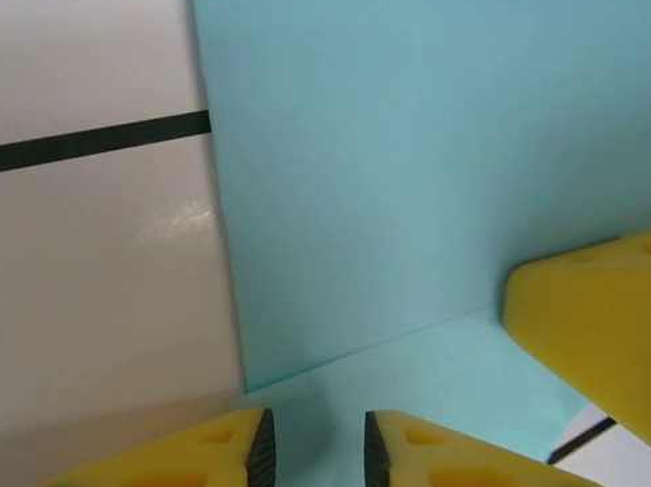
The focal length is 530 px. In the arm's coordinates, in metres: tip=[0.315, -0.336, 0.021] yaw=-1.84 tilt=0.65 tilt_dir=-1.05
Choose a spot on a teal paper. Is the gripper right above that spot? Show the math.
Teal paper: at (453, 98)
Where the gripper would land: (291, 413)
Error right in the image: about 0.040 m
Error up in the image: about 0.067 m
Image right, in the arm's axes = (cos(yaw), sin(yaw)) = (cos(-1.84), sin(-1.84)) = (-0.266, -0.964)
Image up, in the arm's axes = (-sin(yaw), cos(yaw)) = (0.964, -0.266)
Move = error right * image right + error up * image up = 0.040 * (-0.266, -0.964) + 0.067 * (0.964, -0.266) = (0.054, -0.056) m
New position = tip + move = (0.315, -0.336) + (0.054, -0.056) = (0.369, -0.392) m
Length of the move = sqrt(0.054^2 + (-0.056)^2) = 0.078 m
Lined up (within 0.02 m)? 0.078 >= 0.02, so no
